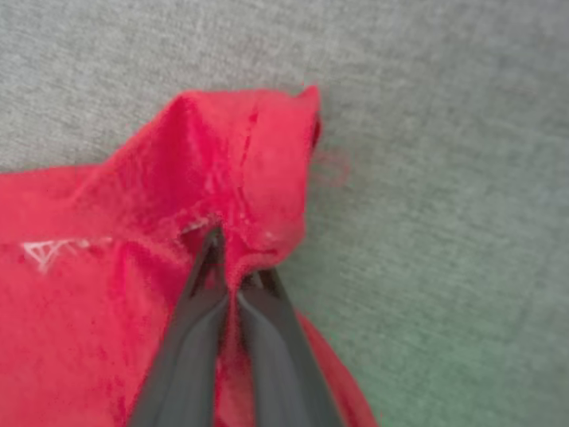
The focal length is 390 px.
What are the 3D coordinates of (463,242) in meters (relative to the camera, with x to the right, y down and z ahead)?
(0.039, 0.006, 0.093)

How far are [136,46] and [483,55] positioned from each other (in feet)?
0.257

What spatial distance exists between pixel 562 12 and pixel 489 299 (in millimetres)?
62

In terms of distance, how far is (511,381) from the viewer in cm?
9.6

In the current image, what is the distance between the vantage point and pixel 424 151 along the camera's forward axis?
9.1 centimetres

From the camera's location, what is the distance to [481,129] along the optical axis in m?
0.090

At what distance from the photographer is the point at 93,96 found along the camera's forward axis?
93 millimetres

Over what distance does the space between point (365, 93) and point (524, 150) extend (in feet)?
0.116

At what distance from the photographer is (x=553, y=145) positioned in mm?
90

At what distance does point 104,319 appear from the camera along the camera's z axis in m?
0.097

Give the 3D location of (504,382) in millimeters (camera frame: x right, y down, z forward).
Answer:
(51, 39, 96)

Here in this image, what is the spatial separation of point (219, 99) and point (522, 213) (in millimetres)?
70

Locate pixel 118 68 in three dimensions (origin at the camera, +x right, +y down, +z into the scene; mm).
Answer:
(-41, -36, 92)

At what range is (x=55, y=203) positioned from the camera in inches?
3.59

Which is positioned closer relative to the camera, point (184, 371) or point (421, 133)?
point (184, 371)

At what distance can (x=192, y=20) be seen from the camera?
0.295 ft

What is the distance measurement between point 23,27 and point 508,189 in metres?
0.124

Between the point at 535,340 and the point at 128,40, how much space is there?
11.8cm

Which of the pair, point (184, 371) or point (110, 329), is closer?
point (184, 371)

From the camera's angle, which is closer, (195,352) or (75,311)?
(195,352)

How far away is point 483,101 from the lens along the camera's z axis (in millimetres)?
89
